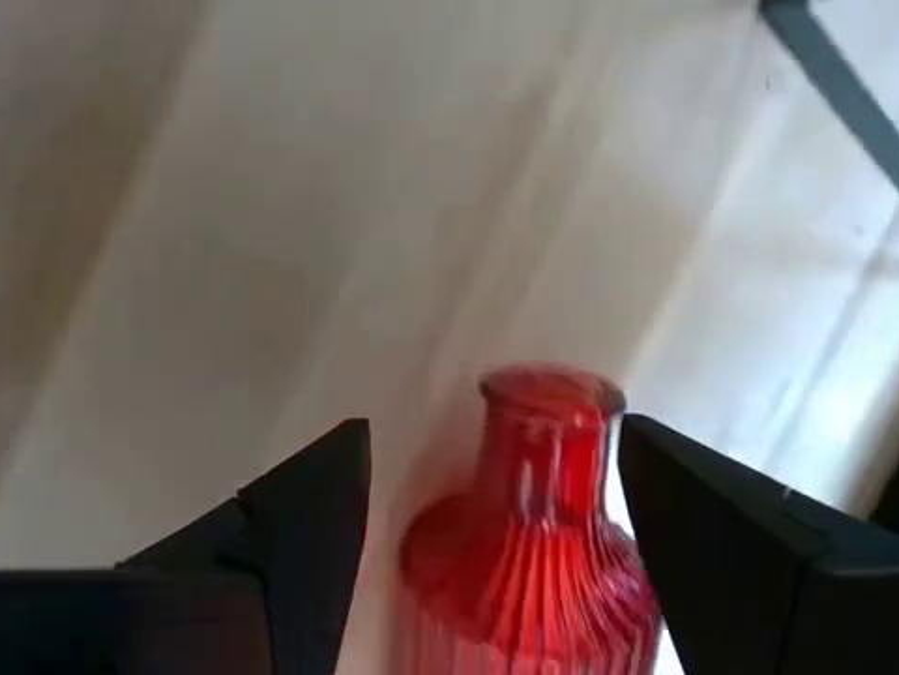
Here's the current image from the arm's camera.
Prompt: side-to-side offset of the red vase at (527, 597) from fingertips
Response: Something like 0.6cm right.

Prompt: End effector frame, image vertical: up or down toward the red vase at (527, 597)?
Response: Down, in its own frame.

